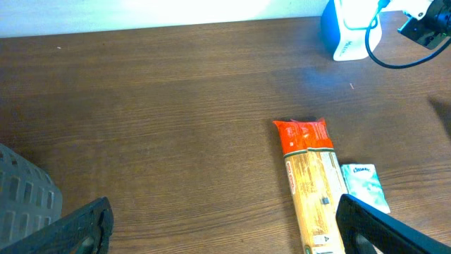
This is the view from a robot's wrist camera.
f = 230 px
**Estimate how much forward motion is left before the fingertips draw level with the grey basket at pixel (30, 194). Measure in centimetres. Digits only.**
12.7

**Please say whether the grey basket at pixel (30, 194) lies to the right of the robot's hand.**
No.

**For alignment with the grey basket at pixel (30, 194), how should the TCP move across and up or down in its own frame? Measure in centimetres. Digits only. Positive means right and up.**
-22.3, -11.0

